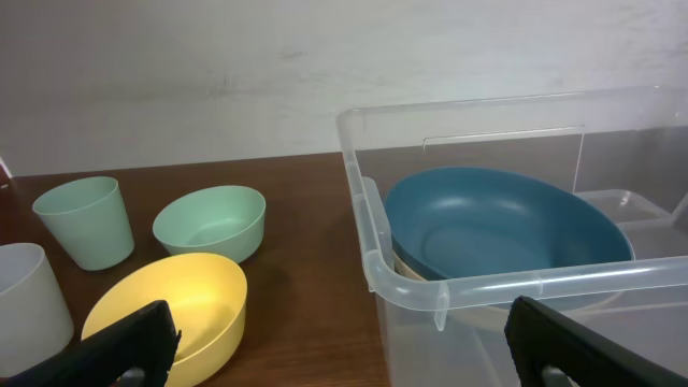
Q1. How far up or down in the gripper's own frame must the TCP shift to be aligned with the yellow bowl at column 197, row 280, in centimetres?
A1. 14 centimetres down

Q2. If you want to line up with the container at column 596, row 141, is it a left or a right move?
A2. right

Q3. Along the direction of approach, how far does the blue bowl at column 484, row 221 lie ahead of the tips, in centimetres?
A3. 26 centimetres

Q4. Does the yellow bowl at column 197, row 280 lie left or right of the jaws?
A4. left

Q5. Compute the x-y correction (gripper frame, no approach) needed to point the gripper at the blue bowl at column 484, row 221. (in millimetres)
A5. 151 millimetres to the right and 121 millimetres down

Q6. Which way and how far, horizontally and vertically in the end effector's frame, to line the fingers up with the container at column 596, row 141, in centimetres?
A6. 30 centimetres to the right and 5 centimetres down

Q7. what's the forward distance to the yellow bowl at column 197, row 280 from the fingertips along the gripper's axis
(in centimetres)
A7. 18 centimetres

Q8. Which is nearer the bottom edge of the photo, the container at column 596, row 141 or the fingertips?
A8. the fingertips

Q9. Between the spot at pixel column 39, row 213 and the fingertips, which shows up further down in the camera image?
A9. the fingertips

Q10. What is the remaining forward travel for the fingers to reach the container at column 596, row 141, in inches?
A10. 13 inches

